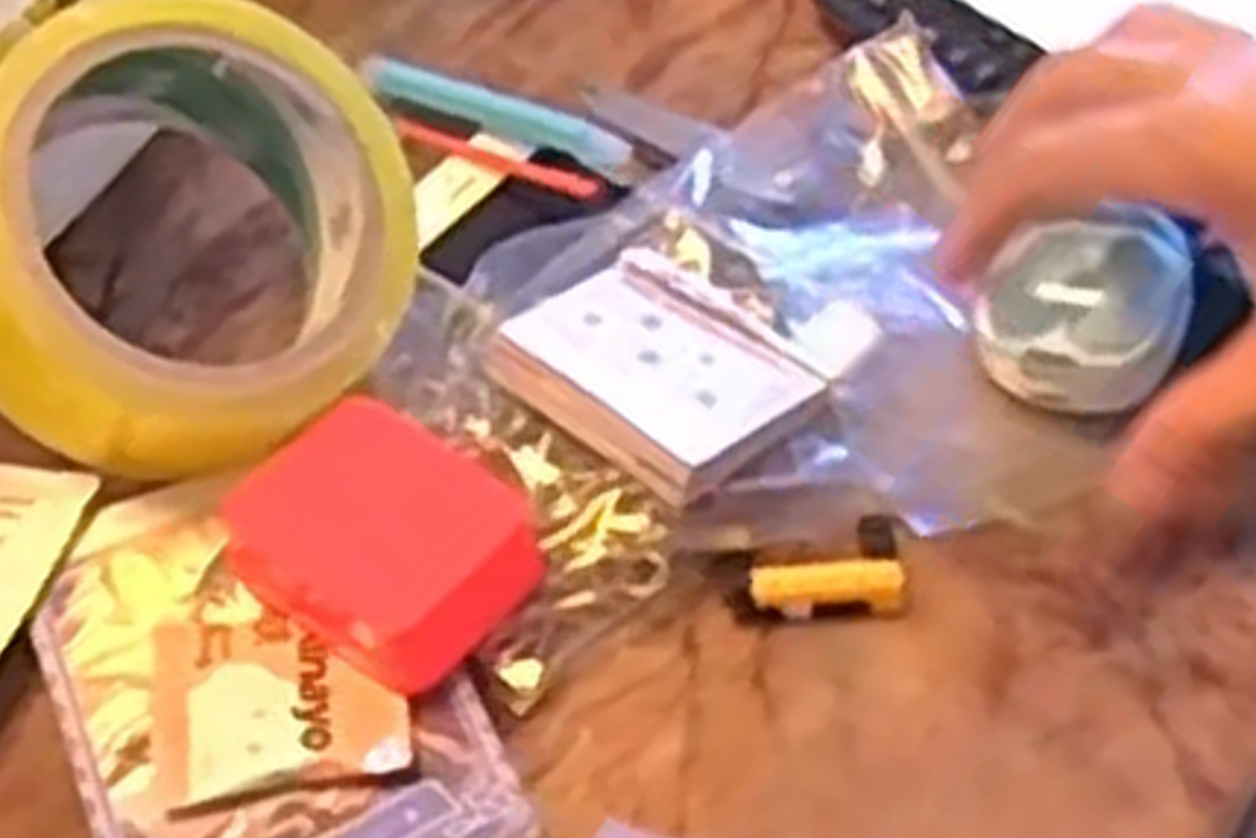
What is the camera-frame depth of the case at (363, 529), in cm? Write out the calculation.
Edges: (267, 458), (505, 625)
Actual size parallel to the image plane ≈ 6.2 cm
Apparent size = √((505 − 267)² + (625 − 458)²) = 291 px
Focal length ≈ 2090 px
Distance from the camera = focal length × actual size / apparent size = 2090 × 6.2 / 291 = 44.5 cm
